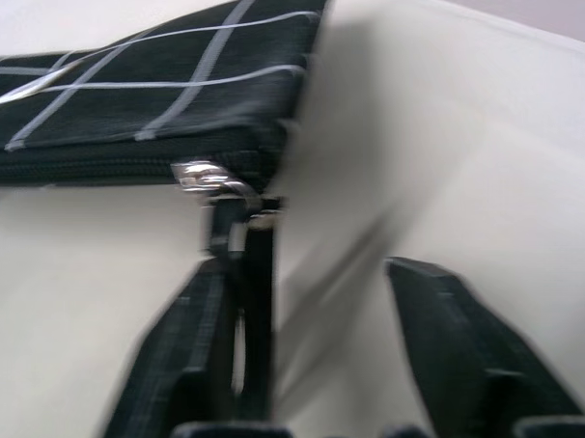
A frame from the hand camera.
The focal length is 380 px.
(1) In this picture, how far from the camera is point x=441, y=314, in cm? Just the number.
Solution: 7
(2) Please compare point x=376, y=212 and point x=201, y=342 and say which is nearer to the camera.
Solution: point x=201, y=342
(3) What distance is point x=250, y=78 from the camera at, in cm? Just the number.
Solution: 12
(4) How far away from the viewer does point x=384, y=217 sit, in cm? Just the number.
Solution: 13
